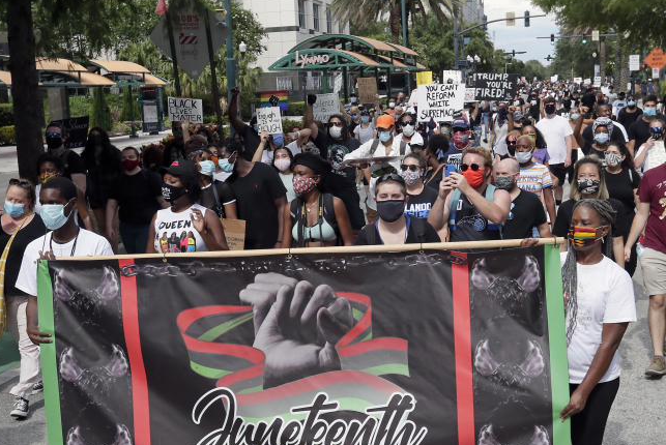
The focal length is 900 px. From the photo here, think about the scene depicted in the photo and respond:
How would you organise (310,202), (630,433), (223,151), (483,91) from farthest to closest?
(483,91) → (223,151) → (310,202) → (630,433)

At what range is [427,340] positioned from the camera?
4.25 m

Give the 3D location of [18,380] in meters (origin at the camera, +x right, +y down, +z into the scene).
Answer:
(-2.51, 1.26, 7.26)

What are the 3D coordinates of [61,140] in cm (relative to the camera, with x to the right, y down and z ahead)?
(-315, -96, 1053)

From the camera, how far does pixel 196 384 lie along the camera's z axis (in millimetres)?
4416

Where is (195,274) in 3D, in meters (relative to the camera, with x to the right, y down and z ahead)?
(-0.67, 0.26, 4.41)

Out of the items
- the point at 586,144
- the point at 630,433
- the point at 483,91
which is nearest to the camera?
the point at 630,433

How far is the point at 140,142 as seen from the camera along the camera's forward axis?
39.5 meters

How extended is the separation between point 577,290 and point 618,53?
58.9m

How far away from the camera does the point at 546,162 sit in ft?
38.4

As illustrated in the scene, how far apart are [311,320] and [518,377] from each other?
1019 mm

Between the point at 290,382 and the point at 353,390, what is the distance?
31cm

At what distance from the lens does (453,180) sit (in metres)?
6.04

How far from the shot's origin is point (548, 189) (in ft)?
27.8

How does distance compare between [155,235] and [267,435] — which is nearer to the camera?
[267,435]

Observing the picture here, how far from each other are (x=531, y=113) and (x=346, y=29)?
185ft

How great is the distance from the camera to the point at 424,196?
7.10 meters

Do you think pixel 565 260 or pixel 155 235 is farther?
pixel 155 235

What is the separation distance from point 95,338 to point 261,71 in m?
51.1

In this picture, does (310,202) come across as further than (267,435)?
Yes

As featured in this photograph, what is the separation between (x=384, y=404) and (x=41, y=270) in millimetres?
1833

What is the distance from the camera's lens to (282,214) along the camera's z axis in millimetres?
7734

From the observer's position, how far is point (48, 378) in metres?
4.50
